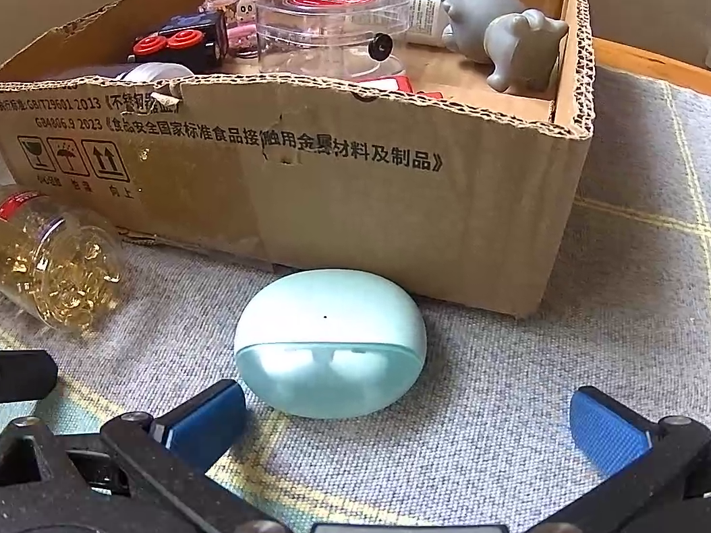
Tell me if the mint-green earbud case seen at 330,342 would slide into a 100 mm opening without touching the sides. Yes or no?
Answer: Yes
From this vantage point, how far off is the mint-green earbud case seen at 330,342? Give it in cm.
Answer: About 13.7 cm.
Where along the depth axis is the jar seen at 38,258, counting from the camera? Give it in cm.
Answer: It's 14.6 cm away.
